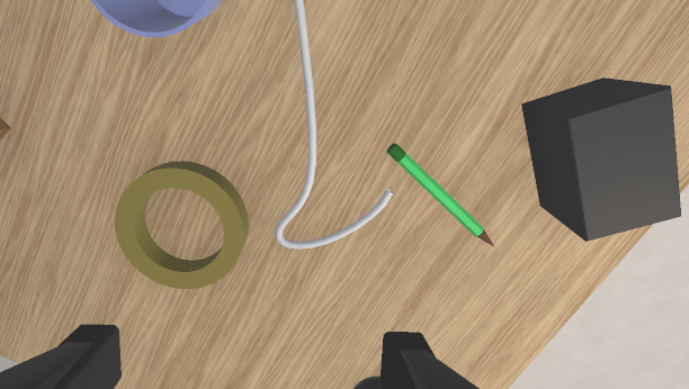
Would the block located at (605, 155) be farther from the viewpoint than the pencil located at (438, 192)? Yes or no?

No.

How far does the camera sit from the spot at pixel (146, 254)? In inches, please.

About 15.2 inches.

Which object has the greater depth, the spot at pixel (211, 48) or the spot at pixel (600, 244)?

The spot at pixel (600, 244).

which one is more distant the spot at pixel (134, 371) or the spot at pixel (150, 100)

The spot at pixel (134, 371).

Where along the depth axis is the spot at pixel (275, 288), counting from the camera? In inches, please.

About 16.7 inches.

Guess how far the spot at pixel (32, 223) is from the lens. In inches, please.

About 15.7 inches.

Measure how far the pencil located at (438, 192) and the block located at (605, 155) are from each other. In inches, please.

About 4.7 inches.

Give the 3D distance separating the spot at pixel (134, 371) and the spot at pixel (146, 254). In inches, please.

About 5.9 inches.

